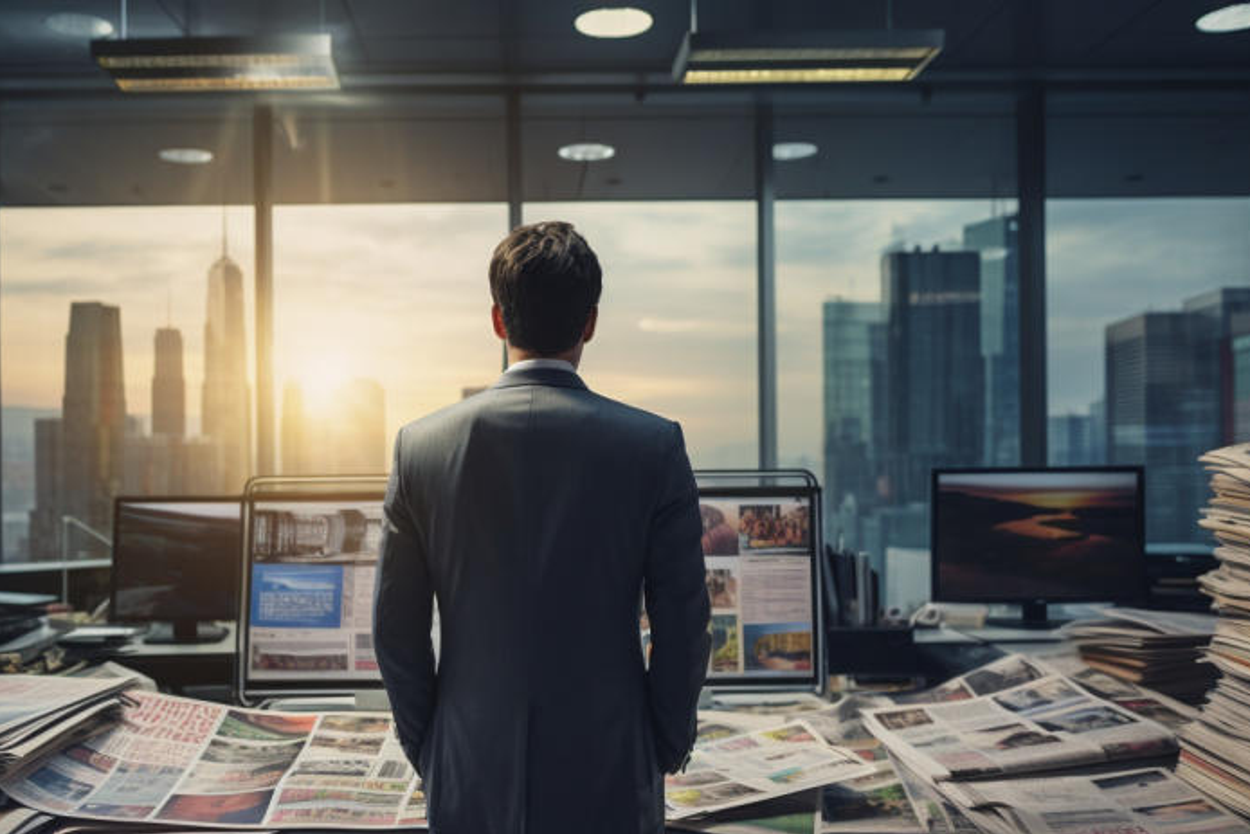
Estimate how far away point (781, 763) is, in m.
1.389
